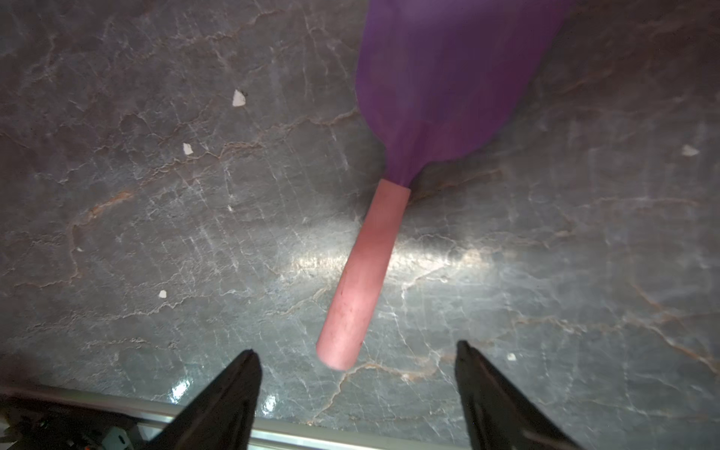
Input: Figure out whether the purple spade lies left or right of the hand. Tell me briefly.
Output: Should be right.
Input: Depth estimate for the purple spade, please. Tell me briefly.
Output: It's roughly 4.7 inches from the lens.
